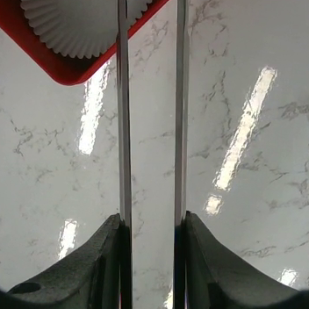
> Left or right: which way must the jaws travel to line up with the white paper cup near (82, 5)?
Left, judging by the image.
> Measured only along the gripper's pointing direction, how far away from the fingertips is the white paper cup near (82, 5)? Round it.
Roughly 14 centimeters ahead of the tips.
